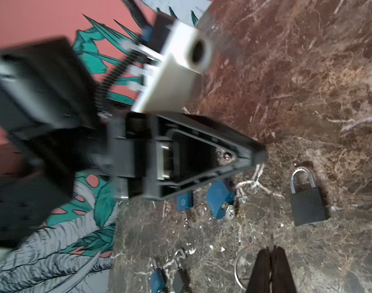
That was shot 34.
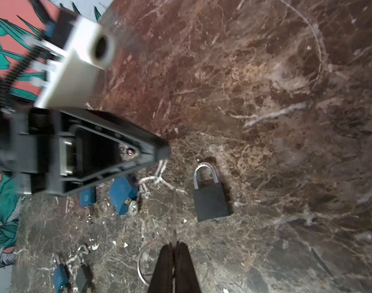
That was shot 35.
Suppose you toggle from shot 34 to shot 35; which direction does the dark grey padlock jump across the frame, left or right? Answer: left
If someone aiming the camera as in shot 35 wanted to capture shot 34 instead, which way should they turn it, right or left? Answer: left
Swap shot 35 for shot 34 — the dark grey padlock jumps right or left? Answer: right
